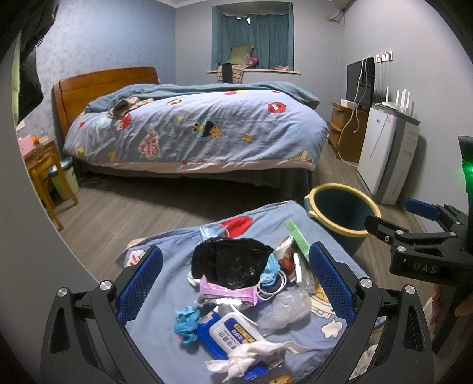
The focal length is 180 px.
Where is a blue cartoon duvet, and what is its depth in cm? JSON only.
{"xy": [212, 128], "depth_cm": 75.2}
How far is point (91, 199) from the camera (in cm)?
99.4
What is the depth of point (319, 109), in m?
2.700
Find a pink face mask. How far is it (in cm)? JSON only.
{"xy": [248, 295], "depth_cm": 28.0}
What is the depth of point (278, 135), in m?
0.636
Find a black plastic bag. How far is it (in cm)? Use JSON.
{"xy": [230, 263], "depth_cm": 32.5}
